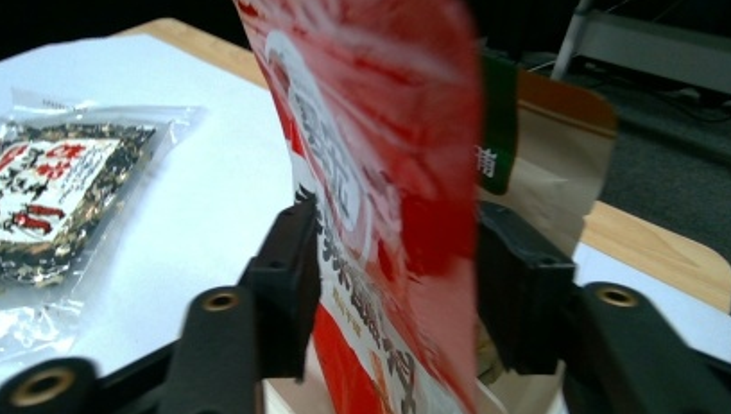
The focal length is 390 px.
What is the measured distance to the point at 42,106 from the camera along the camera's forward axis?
396 millimetres

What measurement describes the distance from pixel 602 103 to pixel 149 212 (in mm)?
320

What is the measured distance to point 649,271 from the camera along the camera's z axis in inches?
11.52

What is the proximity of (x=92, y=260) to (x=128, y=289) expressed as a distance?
0.03m

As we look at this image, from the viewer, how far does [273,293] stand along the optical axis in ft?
0.24

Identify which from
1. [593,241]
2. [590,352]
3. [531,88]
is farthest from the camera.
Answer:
[593,241]

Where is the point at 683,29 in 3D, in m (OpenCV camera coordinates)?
(0.976, -0.545, 1.201)

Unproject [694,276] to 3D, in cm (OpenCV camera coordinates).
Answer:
(24.4, 5.2, 29.1)

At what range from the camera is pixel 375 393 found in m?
0.14

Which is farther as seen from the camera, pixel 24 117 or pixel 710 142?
pixel 710 142

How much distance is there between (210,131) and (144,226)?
0.13m

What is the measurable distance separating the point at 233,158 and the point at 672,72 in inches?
58.55

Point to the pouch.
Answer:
(384, 169)

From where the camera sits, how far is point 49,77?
462 millimetres

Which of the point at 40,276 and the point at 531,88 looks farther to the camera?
the point at 40,276

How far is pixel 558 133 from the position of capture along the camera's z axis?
10.5 cm

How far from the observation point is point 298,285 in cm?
7.4

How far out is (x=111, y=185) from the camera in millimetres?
314
